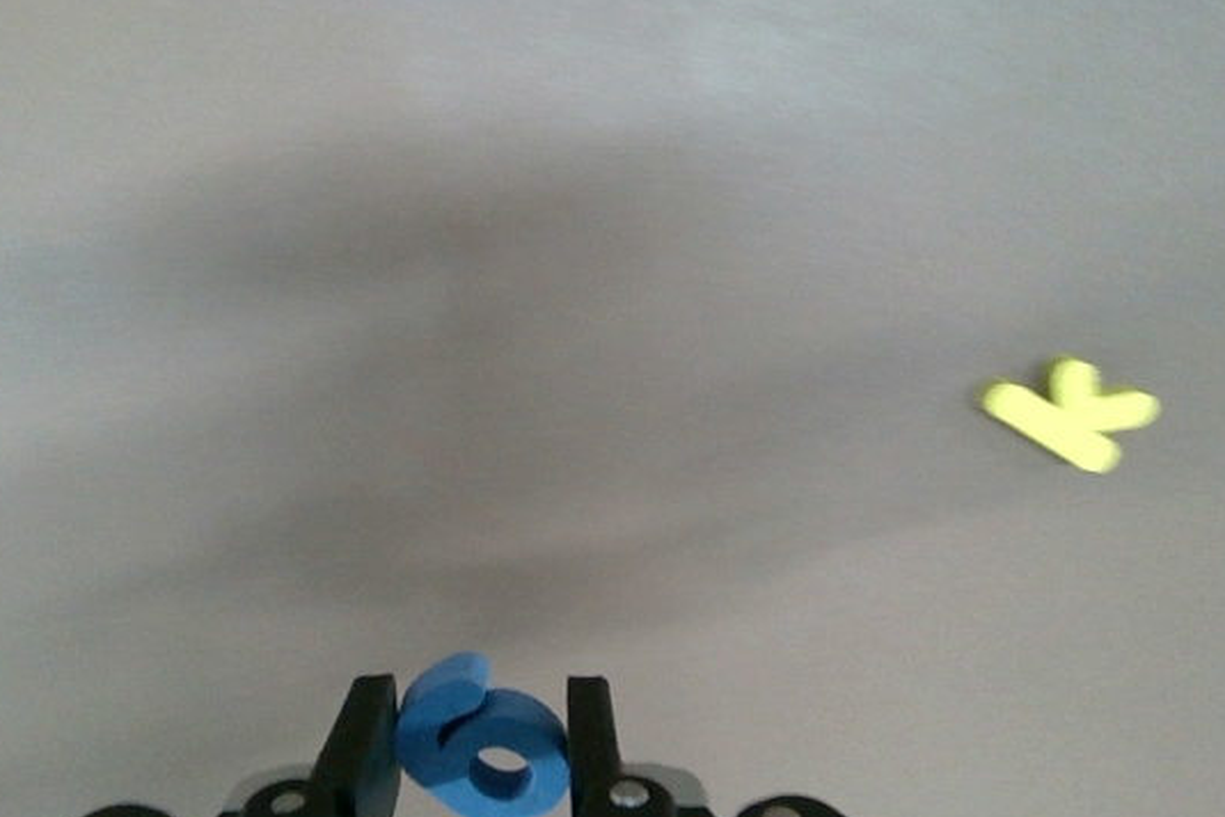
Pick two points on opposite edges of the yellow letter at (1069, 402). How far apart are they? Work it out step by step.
Physical size ≈ 2.2 cm
Endpoints: (1046, 449), (1089, 363)
Size in the image = √((1089 - 1046)² + (449 - 363)²) = 96 px
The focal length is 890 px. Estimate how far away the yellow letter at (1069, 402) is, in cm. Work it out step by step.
Depth = focal length × physical size / size in the image = 890 × 2.2 / 96 = 20.4 cm
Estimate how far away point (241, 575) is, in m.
0.232
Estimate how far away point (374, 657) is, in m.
0.237
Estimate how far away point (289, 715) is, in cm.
24.3
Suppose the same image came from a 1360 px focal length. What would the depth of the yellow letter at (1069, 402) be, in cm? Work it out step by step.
Depth = focal length × physical size / size in the image = 1360 × 2.2 / 96 = 31.2 cm
